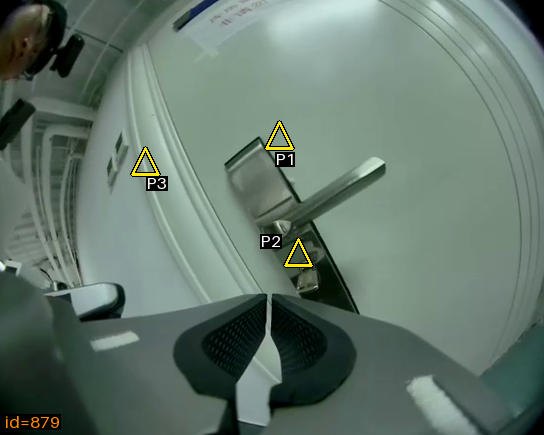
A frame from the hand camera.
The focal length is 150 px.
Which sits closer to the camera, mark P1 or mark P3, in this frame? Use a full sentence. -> Mark P1 and mark P3 differ in depth, and the closer of them is mark P1.
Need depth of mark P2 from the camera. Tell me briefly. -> The depth of mark P2 is 19.6 centimeters.
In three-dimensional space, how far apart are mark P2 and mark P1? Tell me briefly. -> Straight-line distance, mark P2 to mark P1: 16.2 centimeters.
